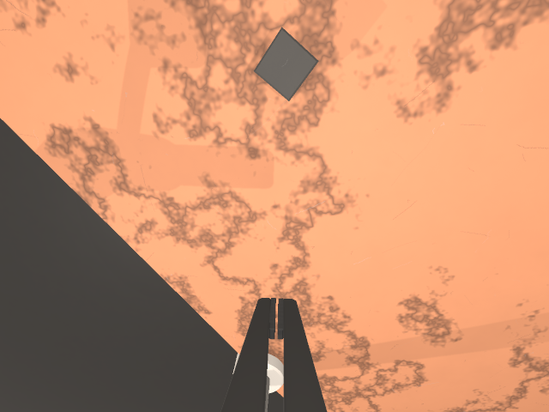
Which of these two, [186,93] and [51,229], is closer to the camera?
[186,93]

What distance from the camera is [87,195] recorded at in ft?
1.072

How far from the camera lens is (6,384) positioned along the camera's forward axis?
5.763 feet

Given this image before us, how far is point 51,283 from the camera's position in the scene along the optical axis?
128.4 cm

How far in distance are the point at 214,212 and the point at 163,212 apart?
6.9 centimetres

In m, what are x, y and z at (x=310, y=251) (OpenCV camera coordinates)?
(0.048, 0.062, 0.334)

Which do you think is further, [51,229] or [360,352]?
[51,229]

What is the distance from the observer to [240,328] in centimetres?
40.9

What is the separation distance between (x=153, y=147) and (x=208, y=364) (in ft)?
5.101

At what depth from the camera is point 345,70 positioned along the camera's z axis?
0.242 meters

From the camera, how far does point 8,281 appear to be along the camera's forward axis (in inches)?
51.45

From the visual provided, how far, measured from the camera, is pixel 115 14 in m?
0.238

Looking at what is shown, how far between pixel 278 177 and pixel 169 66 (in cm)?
16.1

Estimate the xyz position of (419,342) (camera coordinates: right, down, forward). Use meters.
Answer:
(0.225, 0.212, 0.387)

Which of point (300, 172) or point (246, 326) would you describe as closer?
point (300, 172)

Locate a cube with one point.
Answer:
(286,64)

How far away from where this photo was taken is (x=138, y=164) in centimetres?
30.2

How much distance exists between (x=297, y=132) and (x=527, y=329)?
1.428 feet
